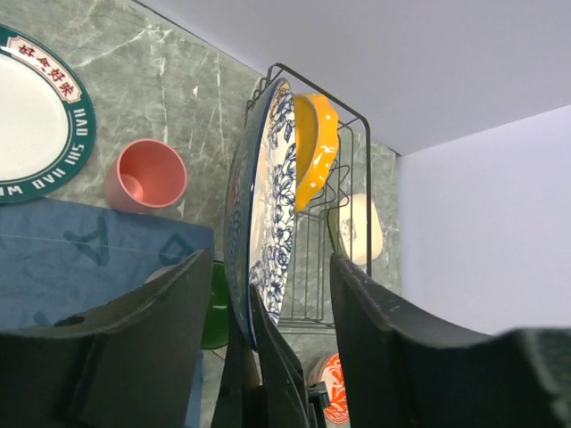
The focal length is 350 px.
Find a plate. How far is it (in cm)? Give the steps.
Position in the image: (46, 118)
Opposite edges: (47, 48), (47, 192)
Apparent size = 192 - 48 = 144 px
Real size ≈ 17.3 cm
Depth = focal length × real size / apparent size = 350 × 17.3 / 144 = 42.0 cm
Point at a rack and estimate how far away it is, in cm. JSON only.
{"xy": [306, 309], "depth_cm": 65.0}
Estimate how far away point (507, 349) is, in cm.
3.3
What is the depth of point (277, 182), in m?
0.36
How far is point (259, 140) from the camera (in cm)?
20.3
